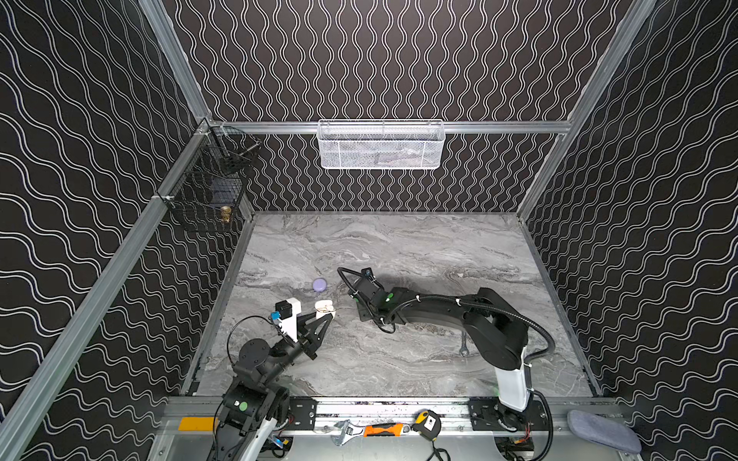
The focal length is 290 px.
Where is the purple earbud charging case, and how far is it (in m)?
(319, 285), 1.004 m
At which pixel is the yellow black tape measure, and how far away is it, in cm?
(427, 423), 72.2 cm
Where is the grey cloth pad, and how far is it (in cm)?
(605, 431), 71.3 cm
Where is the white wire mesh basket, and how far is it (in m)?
(348, 145), 1.039 m
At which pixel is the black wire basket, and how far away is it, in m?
(207, 192), 0.956 m
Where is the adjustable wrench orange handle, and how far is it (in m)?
(350, 431), 0.734 m
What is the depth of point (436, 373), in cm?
83.2
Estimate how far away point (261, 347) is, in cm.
56.3
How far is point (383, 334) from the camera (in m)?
0.90
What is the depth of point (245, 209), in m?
1.22
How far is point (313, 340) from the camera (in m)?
0.66
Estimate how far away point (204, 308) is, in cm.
96.3
